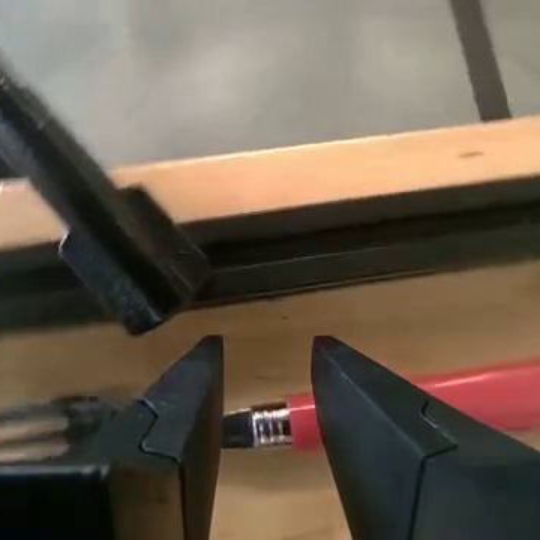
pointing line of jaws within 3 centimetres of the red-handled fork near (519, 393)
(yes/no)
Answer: no
